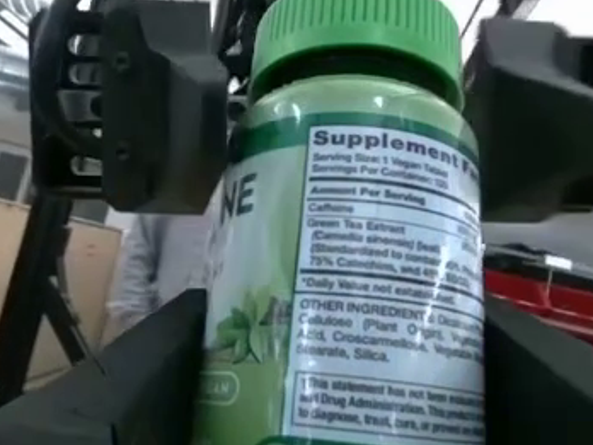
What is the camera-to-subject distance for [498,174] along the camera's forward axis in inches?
5.98

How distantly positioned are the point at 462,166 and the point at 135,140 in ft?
0.33

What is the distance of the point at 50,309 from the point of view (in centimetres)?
58.5

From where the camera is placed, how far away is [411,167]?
0.271 feet

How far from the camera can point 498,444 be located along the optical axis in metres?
0.09

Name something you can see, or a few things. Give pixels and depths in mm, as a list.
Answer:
- green cap (356,26): 93 mm

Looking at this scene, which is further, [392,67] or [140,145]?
[140,145]

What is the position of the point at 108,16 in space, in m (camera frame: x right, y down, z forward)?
(-0.053, -0.058, 0.151)

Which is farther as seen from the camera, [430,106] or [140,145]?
[140,145]

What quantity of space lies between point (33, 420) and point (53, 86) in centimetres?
13.2

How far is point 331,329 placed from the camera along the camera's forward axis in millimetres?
73

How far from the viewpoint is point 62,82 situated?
16.8 cm

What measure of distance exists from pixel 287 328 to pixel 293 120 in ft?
0.11

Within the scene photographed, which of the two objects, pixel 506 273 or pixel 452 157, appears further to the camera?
pixel 506 273

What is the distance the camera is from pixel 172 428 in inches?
3.17

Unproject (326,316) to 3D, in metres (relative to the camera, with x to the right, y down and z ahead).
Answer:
(0.004, 0.012, 0.074)

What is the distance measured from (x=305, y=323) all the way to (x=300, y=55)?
47mm

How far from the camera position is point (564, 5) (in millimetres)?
3149
